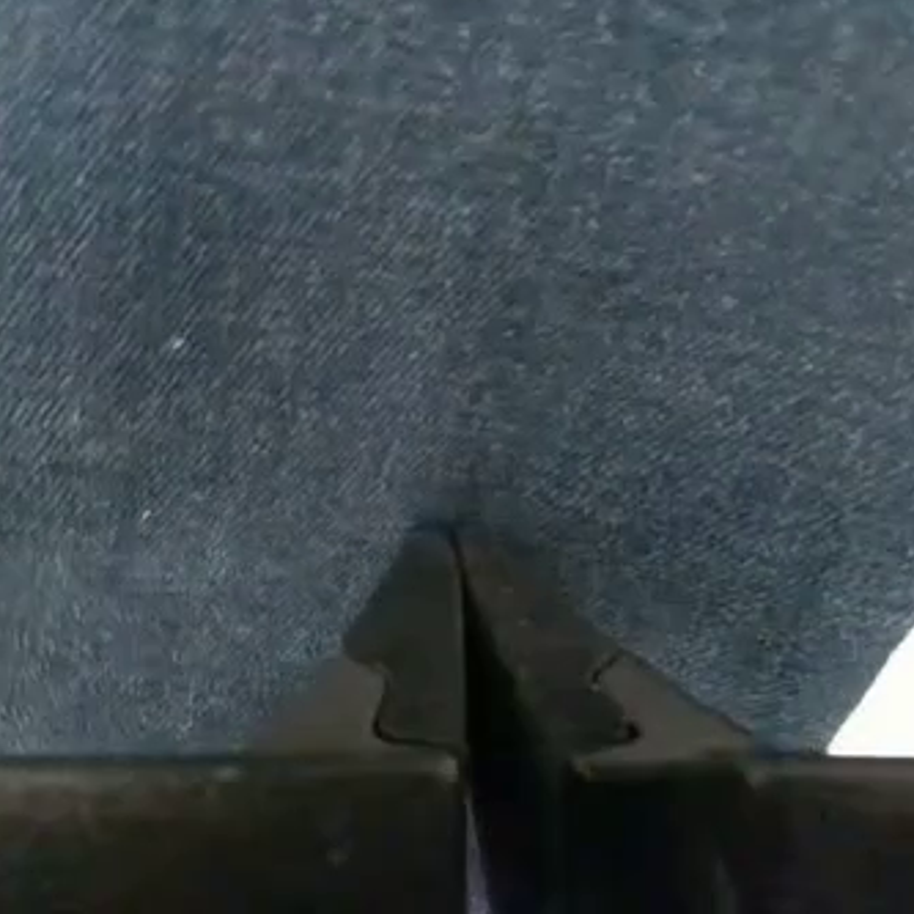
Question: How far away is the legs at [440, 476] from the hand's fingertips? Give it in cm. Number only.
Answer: 1.2

